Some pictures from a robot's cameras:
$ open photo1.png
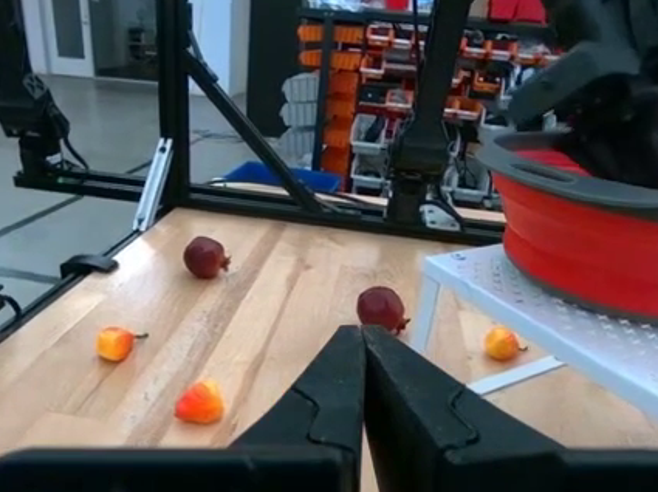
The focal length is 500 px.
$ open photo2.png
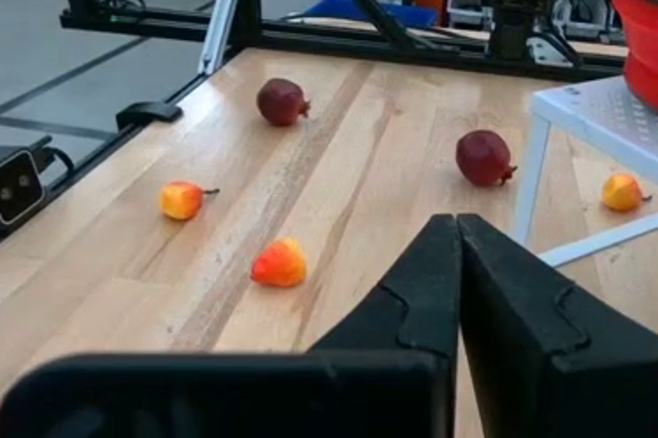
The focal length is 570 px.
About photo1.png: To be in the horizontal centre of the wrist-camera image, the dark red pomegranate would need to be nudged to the right.
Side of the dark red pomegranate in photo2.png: right.
